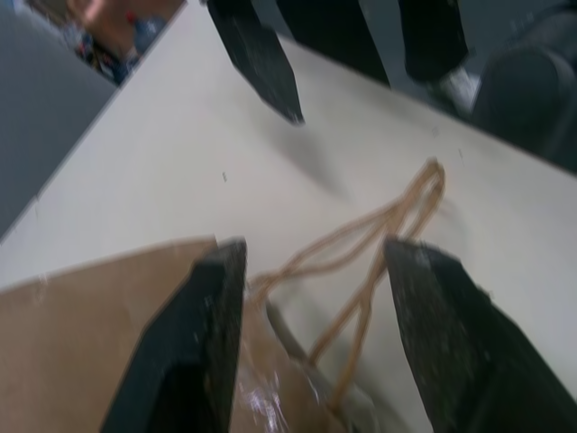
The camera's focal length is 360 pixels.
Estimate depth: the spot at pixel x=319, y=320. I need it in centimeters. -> Approximately 17.4 cm.
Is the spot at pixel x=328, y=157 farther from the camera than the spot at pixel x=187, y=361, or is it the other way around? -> Farther: the spot at pixel x=328, y=157
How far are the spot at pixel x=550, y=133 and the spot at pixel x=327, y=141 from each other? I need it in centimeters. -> 20.9 cm or so.
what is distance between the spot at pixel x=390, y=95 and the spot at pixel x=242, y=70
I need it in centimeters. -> Around 9.8 cm.
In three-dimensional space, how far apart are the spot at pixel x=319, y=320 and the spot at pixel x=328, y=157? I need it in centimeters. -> approx 10.3 cm
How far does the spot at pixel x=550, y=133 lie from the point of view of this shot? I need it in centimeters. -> Estimated at 29.9 cm.
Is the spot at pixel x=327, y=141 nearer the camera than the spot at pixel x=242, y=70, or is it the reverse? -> Looks like the spot at pixel x=242, y=70.
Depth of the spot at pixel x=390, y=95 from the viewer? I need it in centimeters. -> Maybe 21.5 cm.
